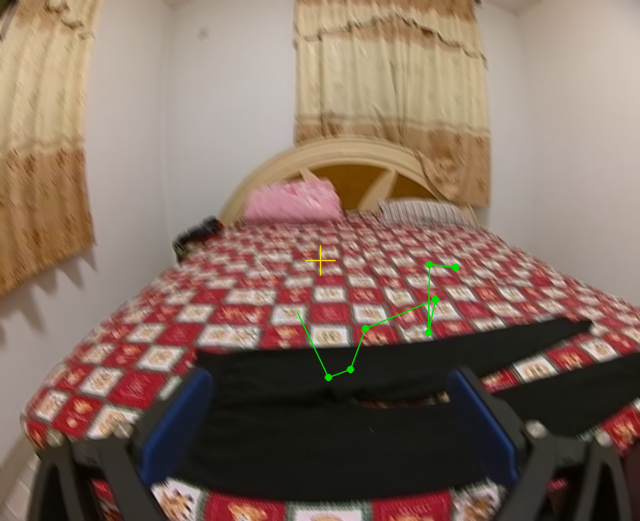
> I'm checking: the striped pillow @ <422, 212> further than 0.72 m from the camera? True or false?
true
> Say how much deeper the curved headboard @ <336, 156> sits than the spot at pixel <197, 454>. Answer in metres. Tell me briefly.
Roughly 1.53 m.
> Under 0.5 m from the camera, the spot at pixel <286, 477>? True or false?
true
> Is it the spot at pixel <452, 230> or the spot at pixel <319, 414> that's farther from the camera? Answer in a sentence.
My answer is the spot at pixel <452, 230>.
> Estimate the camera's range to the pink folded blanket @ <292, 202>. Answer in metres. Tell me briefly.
Looks like 1.51 m.
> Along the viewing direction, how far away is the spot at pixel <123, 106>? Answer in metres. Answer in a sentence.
Its depth is about 1.26 m.
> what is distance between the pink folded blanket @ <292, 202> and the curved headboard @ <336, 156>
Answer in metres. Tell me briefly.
Roughly 0.52 m in a straight line.
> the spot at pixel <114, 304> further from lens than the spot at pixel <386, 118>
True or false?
false
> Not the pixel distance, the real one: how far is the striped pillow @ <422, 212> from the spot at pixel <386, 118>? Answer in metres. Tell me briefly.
Just about 0.74 m.
